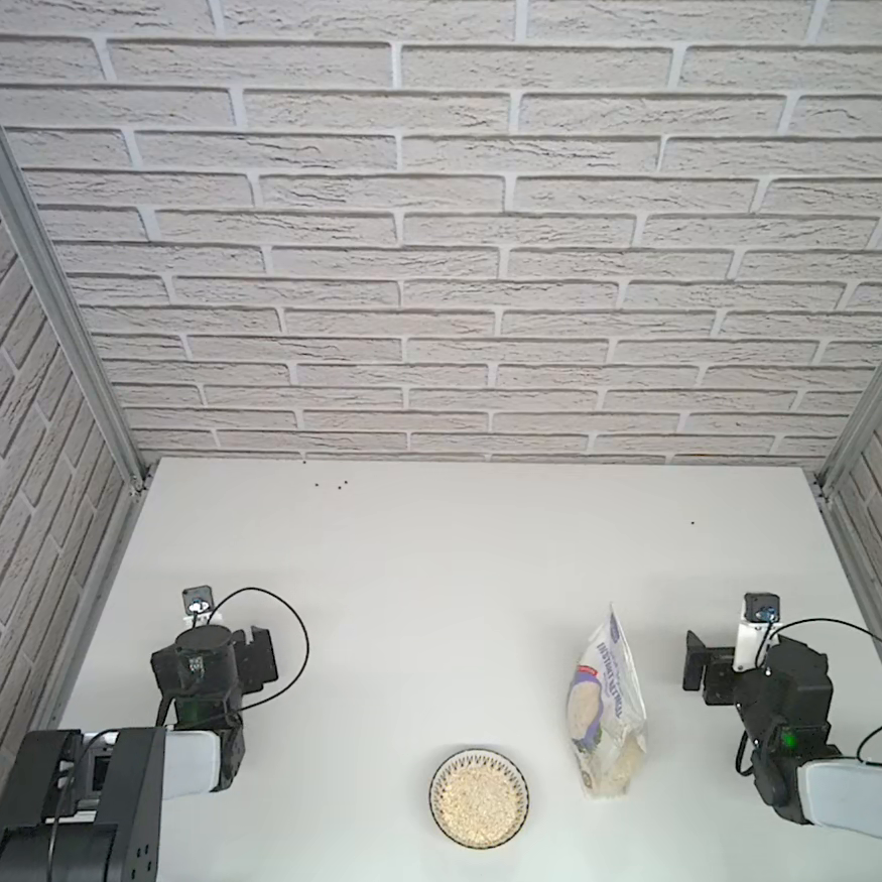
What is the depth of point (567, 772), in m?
0.908
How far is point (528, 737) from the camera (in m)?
0.945
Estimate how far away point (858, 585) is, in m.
1.116
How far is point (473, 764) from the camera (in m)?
0.870
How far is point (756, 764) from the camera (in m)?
0.720
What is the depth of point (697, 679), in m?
0.871
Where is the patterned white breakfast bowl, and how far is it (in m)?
(479, 797), 0.830 m
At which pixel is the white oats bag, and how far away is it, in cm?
(606, 708), 81.2 cm
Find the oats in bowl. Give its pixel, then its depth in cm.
(479, 800), 82.8 cm
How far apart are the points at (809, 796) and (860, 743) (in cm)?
6.8
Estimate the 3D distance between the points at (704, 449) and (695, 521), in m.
0.142
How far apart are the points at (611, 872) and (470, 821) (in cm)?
17.8
